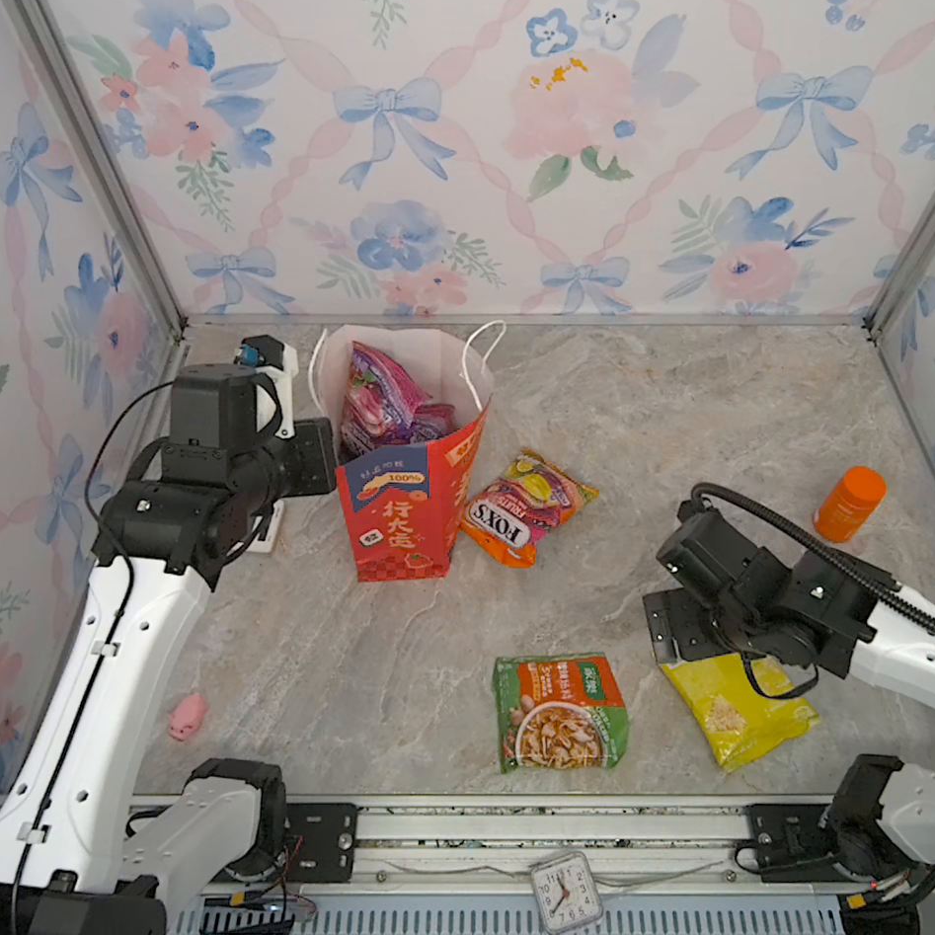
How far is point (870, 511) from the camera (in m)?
0.927
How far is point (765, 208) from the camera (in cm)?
111.0
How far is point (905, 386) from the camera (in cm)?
120.3
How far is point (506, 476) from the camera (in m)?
1.025
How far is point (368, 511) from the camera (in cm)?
81.0
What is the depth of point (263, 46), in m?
0.920
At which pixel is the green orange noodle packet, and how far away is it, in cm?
(556, 712), 83.3 cm
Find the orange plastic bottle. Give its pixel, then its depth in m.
(842, 512), 0.928 m
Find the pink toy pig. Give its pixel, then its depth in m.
(185, 720), 0.815 m
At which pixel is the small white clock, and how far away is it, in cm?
(569, 897), 70.8 cm
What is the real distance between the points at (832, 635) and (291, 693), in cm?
60.0
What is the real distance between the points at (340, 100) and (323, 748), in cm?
80.0
